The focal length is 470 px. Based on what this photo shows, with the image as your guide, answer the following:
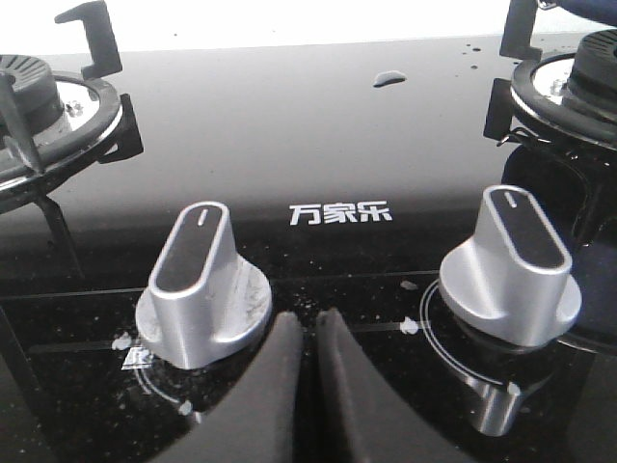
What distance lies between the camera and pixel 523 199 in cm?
14.9

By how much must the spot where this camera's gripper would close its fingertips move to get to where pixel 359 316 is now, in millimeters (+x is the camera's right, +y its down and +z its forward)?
(19, 5, 56)

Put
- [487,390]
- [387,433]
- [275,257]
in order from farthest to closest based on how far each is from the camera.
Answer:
1. [275,257]
2. [487,390]
3. [387,433]

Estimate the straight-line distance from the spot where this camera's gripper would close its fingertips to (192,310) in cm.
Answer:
3.4

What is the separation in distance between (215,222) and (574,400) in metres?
0.12

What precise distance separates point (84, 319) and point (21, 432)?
0.04 meters

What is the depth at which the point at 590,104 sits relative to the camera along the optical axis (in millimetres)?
289

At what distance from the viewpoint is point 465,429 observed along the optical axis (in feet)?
0.45

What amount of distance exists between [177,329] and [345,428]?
0.07 meters

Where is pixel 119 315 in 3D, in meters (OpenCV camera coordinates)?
(-0.071, 0.038, 0.178)

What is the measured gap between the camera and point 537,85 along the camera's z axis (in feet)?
1.07

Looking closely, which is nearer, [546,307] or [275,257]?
[546,307]

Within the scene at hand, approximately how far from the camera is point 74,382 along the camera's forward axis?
15.5 centimetres

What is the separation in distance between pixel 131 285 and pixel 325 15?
41.8cm

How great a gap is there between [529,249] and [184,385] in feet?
0.37

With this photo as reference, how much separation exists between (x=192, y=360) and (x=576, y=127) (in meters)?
0.25

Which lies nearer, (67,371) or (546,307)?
(546,307)

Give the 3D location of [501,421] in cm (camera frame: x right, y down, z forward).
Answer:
(5.5, 6.0, 13.8)

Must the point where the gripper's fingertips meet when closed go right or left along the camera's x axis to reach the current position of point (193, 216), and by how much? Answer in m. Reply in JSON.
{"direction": "left", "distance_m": 0.036}

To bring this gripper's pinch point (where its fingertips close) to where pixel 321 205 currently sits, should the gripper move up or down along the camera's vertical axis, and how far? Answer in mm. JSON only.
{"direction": "up", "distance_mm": 36}

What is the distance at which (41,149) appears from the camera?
0.27 meters

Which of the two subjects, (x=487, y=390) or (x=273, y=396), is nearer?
(x=273, y=396)

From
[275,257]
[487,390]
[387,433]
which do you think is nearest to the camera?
[387,433]

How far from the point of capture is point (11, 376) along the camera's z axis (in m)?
0.16

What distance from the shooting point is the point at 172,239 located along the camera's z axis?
0.462 feet

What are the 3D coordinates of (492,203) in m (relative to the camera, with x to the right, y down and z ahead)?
(0.057, -0.003, 0.149)

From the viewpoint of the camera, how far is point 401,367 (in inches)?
6.06
